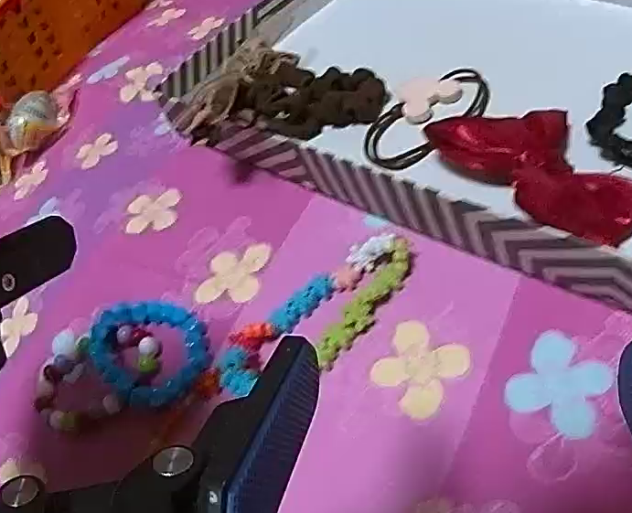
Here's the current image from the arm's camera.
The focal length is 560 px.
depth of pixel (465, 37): 33.6 centimetres
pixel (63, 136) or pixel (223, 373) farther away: Pixel (63, 136)
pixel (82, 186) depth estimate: 38.5 centimetres
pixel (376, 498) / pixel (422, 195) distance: 11.7 centimetres
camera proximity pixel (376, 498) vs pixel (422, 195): Pixel (376, 498)
